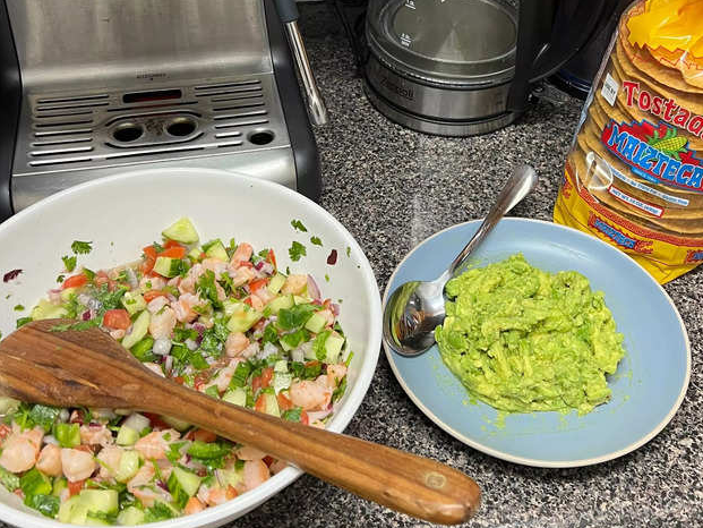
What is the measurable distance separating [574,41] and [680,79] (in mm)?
197

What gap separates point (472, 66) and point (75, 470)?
0.62 meters

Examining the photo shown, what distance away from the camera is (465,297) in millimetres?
693

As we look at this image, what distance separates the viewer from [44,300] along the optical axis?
0.66 meters

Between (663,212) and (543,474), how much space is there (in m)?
0.29

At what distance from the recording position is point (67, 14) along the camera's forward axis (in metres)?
0.79

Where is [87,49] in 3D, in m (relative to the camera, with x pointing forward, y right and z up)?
(0.82, -0.30, 0.24)

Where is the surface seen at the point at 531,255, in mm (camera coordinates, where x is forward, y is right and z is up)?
(770, 195, 9)

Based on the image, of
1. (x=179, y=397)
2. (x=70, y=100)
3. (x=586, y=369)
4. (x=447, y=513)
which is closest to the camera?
(x=447, y=513)

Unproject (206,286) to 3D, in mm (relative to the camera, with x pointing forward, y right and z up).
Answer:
(660, -134, -20)

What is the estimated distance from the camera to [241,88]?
83 cm

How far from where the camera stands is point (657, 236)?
73 centimetres

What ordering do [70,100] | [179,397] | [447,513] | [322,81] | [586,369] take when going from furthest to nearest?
[322,81] > [70,100] > [586,369] > [179,397] > [447,513]

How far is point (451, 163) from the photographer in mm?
905

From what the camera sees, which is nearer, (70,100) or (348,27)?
(70,100)

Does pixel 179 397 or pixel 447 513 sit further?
pixel 179 397

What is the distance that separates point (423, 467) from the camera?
1.45 feet

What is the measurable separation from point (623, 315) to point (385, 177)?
1.08ft

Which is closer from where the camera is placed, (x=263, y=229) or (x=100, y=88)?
(x=263, y=229)

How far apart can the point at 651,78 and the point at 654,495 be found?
1.21 feet

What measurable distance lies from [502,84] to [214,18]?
0.35 meters

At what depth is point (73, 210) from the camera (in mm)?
653

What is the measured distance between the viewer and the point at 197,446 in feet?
1.77
